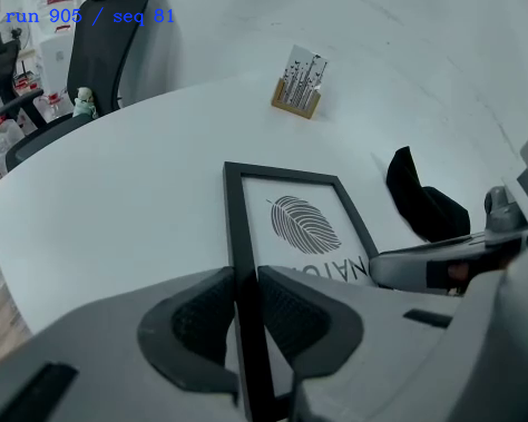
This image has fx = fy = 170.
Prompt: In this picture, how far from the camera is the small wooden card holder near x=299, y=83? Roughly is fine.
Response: approx. 0.32 m

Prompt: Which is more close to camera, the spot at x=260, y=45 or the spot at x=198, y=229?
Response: the spot at x=198, y=229

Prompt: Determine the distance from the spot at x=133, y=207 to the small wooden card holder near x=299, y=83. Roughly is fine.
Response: approx. 0.41 m

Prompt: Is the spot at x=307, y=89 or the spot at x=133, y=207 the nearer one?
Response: the spot at x=133, y=207

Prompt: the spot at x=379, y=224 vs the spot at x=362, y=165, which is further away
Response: the spot at x=362, y=165

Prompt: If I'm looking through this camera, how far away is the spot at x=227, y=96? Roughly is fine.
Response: approx. 0.30 m

